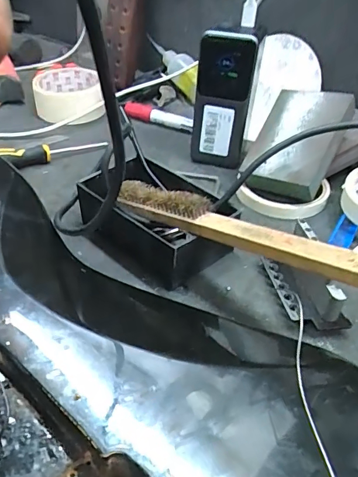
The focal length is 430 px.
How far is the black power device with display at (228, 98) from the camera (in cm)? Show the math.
Opposite edges: (232, 27), (211, 165)
True size ≈ 13.9 cm
Size in the image = sqrt((232 - 211)^2 + (165 - 27)^2) = 140 px
Distance from the camera = focal length * true size / size in the image = 430 * 13.9 / 140 = 42.7 cm
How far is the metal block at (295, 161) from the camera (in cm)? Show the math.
Opposite edges: (321, 91), (272, 195)
True size ≈ 10.9 cm
Size in the image = sqrt((321 - 272)^2 + (195 - 91)^2) = 115 px
Distance from the camera = focal length * true size / size in the image = 430 * 10.9 / 115 = 40.8 cm
